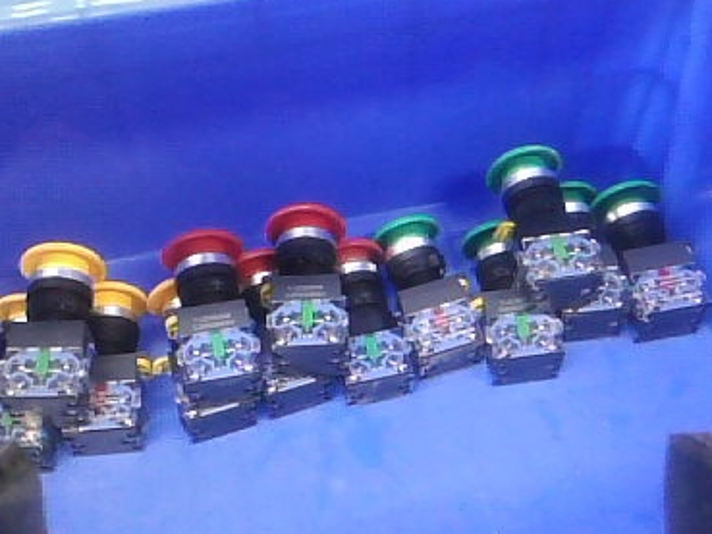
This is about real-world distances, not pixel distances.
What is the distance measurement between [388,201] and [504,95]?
0.273 feet

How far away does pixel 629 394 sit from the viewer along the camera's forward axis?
45.4 centimetres

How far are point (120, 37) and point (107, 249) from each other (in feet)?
0.44

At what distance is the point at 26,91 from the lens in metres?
0.40

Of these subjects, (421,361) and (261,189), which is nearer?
(421,361)

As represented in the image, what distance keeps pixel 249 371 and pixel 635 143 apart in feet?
0.79

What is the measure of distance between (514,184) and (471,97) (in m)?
0.05

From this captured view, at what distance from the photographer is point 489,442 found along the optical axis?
441 millimetres

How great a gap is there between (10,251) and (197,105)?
130 millimetres

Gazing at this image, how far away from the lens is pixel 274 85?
426 millimetres

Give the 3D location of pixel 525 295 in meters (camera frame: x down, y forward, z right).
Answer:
(0.014, 0.448, 0.080)

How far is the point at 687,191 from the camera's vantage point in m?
0.47

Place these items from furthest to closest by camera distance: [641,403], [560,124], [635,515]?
1. [560,124]
2. [641,403]
3. [635,515]

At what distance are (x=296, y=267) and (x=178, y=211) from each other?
0.08 meters

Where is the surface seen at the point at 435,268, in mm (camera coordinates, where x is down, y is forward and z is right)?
(1, 465, 39)

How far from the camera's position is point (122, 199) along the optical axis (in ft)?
1.51

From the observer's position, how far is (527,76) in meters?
0.46

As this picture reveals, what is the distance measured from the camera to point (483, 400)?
45.4 centimetres

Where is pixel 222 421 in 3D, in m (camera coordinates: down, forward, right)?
(0.071, 0.436, -0.061)

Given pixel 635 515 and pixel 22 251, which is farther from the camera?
pixel 22 251

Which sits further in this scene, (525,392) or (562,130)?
(562,130)

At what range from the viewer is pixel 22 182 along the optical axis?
44.0 cm

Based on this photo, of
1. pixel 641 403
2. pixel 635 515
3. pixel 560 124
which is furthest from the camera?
pixel 560 124
